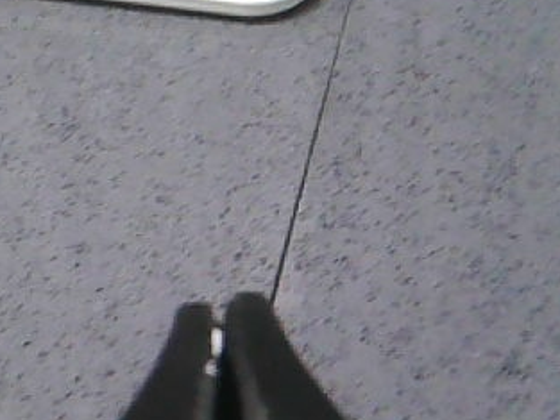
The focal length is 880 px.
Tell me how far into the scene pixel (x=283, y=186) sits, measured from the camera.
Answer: Its depth is about 37 cm.
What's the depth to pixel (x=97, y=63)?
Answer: Approximately 44 cm.
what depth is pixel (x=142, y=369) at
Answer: Close to 31 cm.
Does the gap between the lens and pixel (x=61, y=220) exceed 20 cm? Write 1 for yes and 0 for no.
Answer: 1
